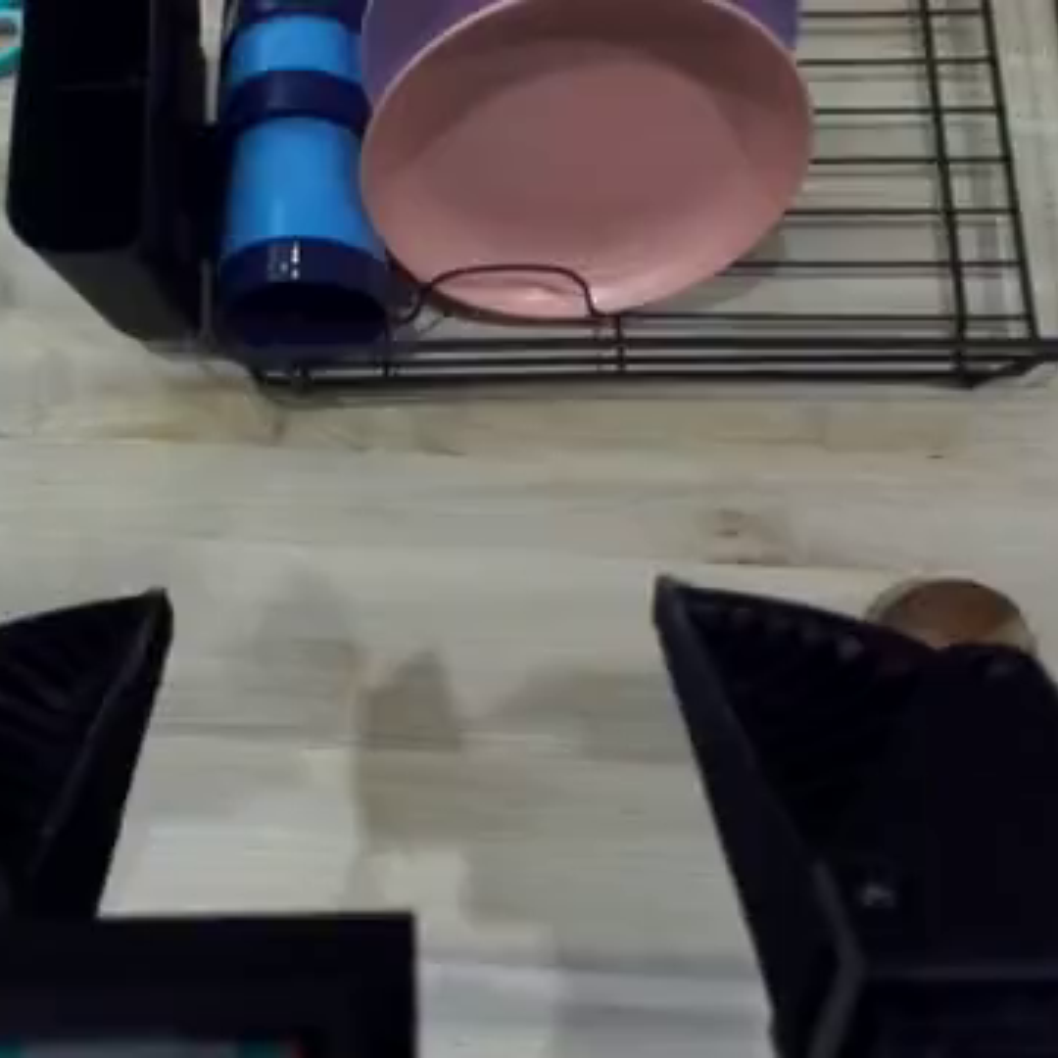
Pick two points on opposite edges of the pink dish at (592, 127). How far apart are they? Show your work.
Real span ≈ 17.3 cm
Opposite edges: (362, 155), (806, 155)
Span in pixels = 806 - 362 = 444 px
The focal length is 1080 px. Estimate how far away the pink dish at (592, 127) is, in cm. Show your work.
Distance from the camera = focal length * real span / span in pixels = 1080 * 17.3 / 444 = 42.1 cm
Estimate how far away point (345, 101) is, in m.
0.457
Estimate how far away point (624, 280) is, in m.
0.488
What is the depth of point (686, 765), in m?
0.475
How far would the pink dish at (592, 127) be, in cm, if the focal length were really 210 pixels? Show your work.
Distance from the camera = focal length * real span / span in pixels = 210 * 17.3 / 444 = 8.2 cm
